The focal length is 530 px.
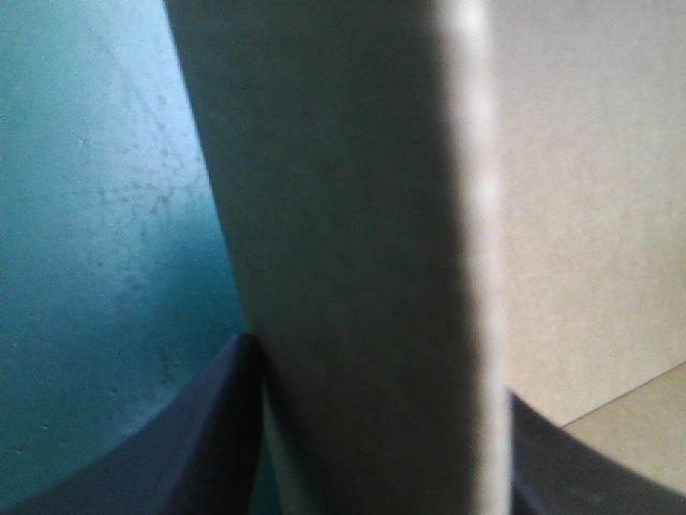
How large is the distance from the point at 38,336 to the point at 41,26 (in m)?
0.134

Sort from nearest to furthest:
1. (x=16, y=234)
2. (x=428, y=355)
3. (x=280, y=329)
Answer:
(x=428, y=355), (x=280, y=329), (x=16, y=234)

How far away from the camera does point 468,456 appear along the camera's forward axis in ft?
0.218

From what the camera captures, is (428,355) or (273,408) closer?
(428,355)

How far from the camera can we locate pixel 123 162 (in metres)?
0.242

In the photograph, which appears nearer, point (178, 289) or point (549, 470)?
point (549, 470)

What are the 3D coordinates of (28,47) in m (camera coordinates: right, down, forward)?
(-0.134, -0.079, 0.231)

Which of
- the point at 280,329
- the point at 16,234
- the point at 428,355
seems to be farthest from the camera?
the point at 16,234

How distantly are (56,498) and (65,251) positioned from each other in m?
0.189

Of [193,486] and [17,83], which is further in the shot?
[17,83]

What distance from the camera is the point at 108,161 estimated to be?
0.239m

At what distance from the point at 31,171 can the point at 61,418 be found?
0.344ft

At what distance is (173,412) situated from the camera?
84mm

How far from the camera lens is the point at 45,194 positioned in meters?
0.229

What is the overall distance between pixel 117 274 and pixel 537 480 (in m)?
0.211

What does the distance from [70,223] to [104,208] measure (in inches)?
0.59

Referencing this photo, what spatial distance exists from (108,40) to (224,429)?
0.713 feet

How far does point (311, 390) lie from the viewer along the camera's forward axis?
91mm

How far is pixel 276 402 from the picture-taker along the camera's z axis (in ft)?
0.367

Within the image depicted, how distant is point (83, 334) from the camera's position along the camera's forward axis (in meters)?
0.229

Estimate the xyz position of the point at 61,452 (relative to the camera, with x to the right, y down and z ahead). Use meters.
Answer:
(-0.115, 0.092, 0.222)

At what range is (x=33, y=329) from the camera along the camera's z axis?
222mm

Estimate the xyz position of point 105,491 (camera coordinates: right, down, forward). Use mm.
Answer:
(-27, 31, 63)
